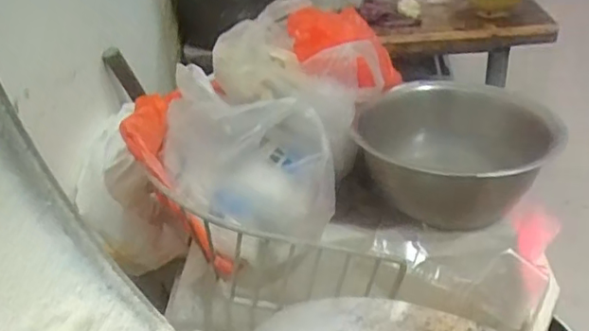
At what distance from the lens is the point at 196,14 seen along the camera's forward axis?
1.278 metres

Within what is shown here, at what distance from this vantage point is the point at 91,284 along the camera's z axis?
434 millimetres

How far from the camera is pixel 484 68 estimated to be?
1.337 metres

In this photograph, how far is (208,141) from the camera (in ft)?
2.072

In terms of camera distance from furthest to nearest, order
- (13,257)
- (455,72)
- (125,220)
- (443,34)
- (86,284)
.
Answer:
(455,72) → (443,34) → (125,220) → (86,284) → (13,257)

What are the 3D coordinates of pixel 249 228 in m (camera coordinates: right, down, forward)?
(-0.049, 0.068, 0.640)

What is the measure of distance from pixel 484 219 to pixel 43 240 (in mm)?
445

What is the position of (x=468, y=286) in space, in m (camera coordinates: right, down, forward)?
(0.189, 0.131, 0.644)

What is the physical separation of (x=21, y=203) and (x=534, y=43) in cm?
105.9

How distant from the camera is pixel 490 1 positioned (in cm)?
120.9

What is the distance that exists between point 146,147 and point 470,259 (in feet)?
1.249

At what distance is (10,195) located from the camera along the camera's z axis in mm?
393

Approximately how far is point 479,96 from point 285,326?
37.5cm

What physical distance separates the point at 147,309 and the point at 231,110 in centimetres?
24.0

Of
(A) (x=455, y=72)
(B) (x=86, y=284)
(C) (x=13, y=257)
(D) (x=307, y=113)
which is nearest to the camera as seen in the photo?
(C) (x=13, y=257)

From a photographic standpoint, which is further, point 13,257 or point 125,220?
point 125,220

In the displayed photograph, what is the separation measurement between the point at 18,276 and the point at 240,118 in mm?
281

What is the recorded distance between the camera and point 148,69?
1035mm

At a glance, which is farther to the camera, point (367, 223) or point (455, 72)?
point (455, 72)

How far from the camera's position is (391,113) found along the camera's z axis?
74.6 cm

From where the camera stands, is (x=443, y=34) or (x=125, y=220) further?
(x=443, y=34)

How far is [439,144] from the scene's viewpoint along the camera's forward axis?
753 mm

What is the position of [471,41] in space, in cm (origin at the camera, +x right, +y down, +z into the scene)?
(36.3, -25.6, 121.5)
